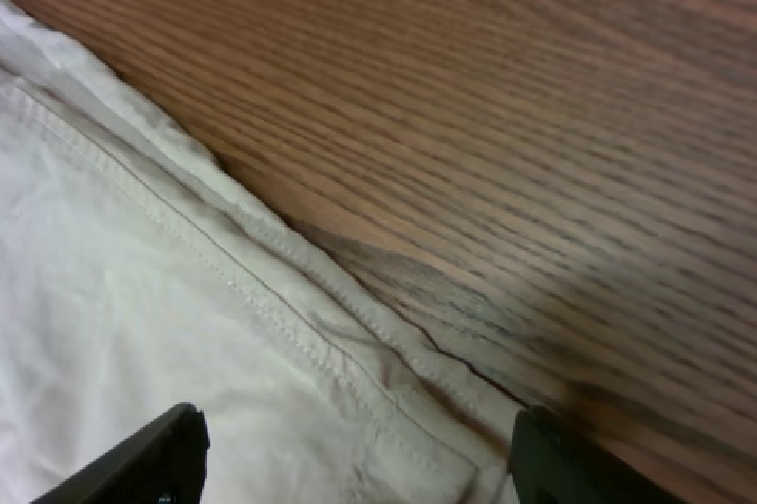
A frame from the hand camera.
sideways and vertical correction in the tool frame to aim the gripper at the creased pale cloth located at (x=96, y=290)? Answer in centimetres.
Left 10.1 cm, down 2.3 cm
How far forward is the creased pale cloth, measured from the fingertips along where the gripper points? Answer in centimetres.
About 9.6 cm
